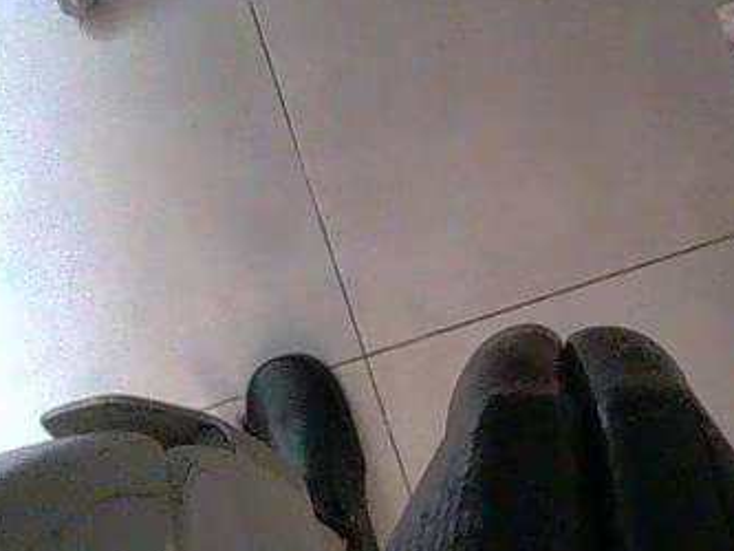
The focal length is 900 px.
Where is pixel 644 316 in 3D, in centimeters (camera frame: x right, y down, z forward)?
(20.7, 3.0, 64.4)

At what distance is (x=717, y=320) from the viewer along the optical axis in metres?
0.640

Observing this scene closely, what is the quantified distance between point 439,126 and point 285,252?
0.481ft

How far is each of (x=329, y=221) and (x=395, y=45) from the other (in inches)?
5.51

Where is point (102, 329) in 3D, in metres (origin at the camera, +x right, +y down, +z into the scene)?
(-0.191, 0.040, 0.682)

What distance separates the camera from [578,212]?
0.651 m

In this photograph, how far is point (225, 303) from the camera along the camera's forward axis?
673 mm

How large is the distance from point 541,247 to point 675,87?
0.159m

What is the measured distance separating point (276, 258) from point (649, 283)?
276mm

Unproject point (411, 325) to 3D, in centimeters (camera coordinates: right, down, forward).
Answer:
(3.3, 3.6, 65.8)

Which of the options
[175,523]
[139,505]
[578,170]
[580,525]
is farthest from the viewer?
[578,170]

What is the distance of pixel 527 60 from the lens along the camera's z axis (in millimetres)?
659

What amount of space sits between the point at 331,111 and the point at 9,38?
9.61 inches

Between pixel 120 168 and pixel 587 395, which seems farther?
pixel 120 168

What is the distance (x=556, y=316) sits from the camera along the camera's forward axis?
2.127ft

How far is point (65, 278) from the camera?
2.255ft

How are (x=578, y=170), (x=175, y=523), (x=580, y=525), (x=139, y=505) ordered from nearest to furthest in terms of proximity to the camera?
(x=580, y=525) < (x=139, y=505) < (x=175, y=523) < (x=578, y=170)

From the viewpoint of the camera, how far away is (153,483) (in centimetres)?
24.6

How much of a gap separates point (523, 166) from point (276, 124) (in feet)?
0.606

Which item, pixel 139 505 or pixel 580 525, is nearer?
pixel 580 525

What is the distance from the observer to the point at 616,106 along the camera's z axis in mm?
653

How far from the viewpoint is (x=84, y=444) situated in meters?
0.237
